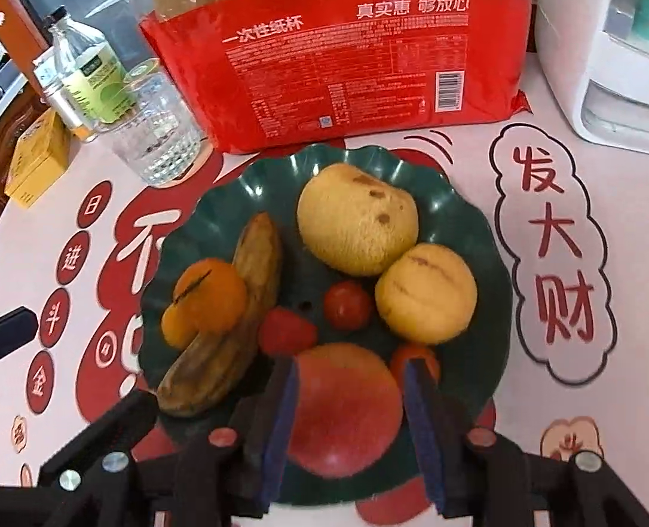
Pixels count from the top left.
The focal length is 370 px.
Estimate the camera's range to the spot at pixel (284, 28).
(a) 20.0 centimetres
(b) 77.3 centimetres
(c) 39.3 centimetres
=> a
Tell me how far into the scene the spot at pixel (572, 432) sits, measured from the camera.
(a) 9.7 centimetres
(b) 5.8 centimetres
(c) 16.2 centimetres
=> c
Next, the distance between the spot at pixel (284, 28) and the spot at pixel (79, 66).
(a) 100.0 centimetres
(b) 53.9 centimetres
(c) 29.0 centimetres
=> c
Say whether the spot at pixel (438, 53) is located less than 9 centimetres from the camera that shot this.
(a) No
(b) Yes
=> a
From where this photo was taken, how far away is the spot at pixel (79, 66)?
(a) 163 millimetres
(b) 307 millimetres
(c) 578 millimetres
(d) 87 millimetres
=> b
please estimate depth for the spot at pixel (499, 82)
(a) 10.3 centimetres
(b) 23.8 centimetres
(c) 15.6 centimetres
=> b
